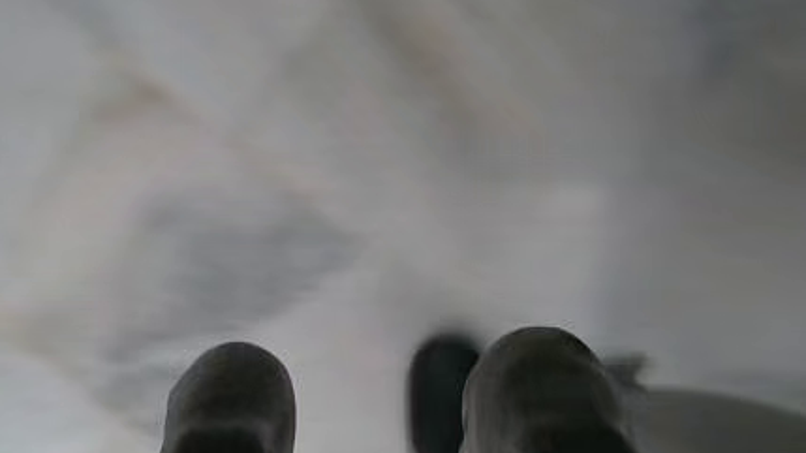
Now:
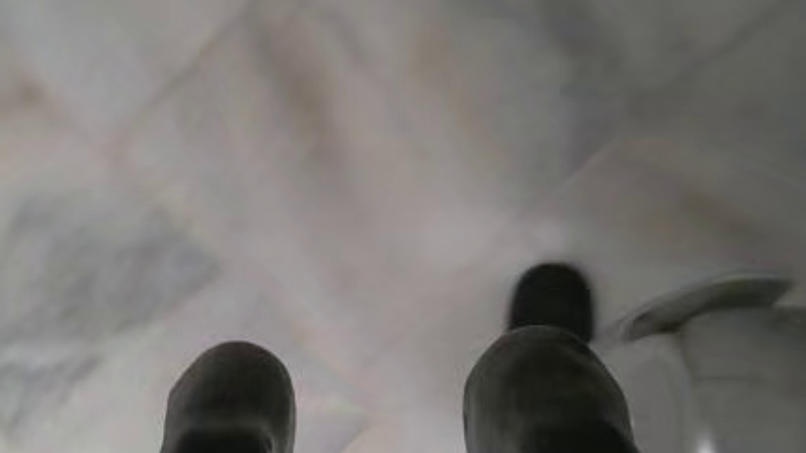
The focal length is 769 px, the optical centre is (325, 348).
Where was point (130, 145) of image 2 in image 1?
[252, 132]
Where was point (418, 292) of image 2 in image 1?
[559, 240]
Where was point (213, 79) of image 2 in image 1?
[329, 56]
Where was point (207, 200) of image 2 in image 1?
[336, 175]
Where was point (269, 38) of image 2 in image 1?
[381, 8]
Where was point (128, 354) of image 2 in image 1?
[271, 340]
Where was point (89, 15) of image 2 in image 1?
[197, 10]
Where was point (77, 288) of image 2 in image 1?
[213, 281]
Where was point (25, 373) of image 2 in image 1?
[168, 372]
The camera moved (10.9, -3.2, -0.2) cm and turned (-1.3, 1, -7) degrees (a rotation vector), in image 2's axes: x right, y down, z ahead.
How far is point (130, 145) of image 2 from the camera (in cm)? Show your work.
Match in image 1: (252, 132)
Lens distortion: small
Without the rotation = (252, 132) rotated by (1.3, -1, 7) degrees = (266, 105)
Parallax in x = 266 − 130 = 136 px
Pixels from centre = 266 − 325 = -59 px
Depth = (focal length × move right − pixels from centre × move ahead) ÷ parallax = (769 × 10.9 − (-59) × (-0.2)) ÷ 136 = (8382.1 − 11.8) ÷ 136 = 8370.3 ÷ 136 = 61.5 cm
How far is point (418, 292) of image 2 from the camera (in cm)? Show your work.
Match in image 1: (559, 240)
Lens distortion: small
Without the rotation = (559, 240) rotated by (1.3, -1, 7) degrees = (558, 251)
Parallax in x = 558 − 418 = 140 px
Pixels from centre = 558 − 325 = 233 px
Depth = (focal length × move right − pixels from centre × move ahead) ÷ parallax = (769 × 10.9 − 233 × (-0.2)) ÷ 140 = (8382.1 − (-46.6)) ÷ 140 = 8428.7 ÷ 140 = 60.2 cm
